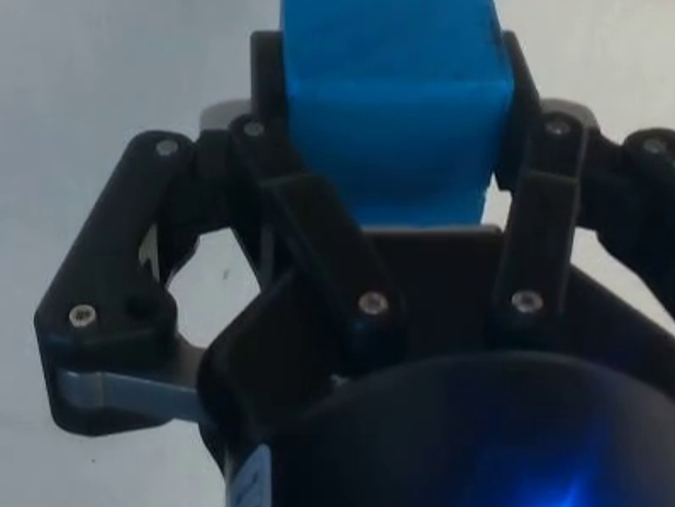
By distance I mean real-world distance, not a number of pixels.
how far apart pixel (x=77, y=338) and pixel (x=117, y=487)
Looks like 57.1 cm.

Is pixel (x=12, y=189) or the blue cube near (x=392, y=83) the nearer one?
The nearer one is the blue cube near (x=392, y=83).

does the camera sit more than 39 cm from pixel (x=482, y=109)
no

